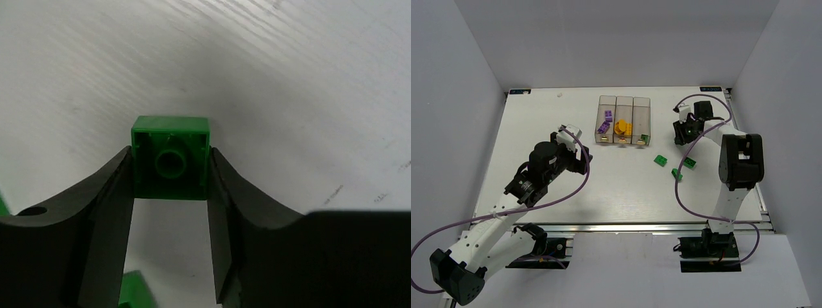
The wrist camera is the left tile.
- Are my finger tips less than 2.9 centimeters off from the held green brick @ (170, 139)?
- yep
